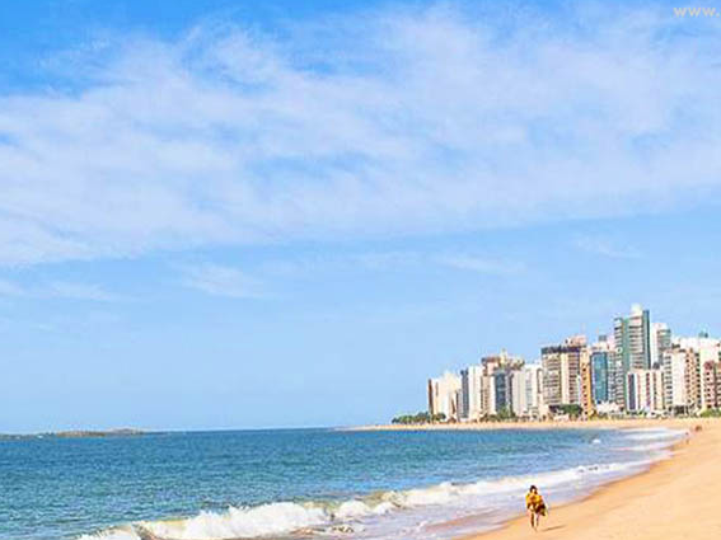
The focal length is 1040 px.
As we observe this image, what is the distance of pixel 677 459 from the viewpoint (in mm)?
68771

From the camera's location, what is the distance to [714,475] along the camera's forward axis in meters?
44.6

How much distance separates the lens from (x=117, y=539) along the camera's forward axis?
26.2 m

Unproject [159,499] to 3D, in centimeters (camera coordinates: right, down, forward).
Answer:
(-950, 1091, 4770)

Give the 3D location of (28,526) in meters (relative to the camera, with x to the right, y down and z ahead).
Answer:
(-11.79, 9.14, 35.31)

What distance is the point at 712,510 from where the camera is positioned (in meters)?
26.8

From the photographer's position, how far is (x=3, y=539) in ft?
103

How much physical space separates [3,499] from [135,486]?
11257 millimetres

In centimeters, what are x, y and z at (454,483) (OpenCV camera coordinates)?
(505, 1164, 5619)

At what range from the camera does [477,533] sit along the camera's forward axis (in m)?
28.9

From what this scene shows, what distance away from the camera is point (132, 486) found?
2349 inches

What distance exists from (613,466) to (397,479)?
13265 millimetres

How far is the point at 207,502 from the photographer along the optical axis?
46.3m

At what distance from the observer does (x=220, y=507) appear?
1705 inches
